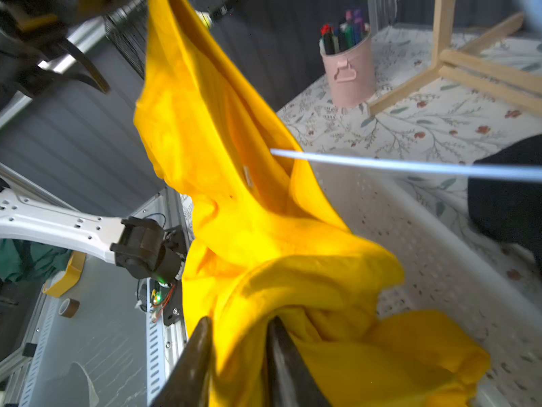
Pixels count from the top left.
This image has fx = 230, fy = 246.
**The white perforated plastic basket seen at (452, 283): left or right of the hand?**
right

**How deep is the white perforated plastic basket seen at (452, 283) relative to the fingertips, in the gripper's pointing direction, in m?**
0.094

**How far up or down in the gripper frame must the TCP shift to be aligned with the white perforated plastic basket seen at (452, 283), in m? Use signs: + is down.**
0.070

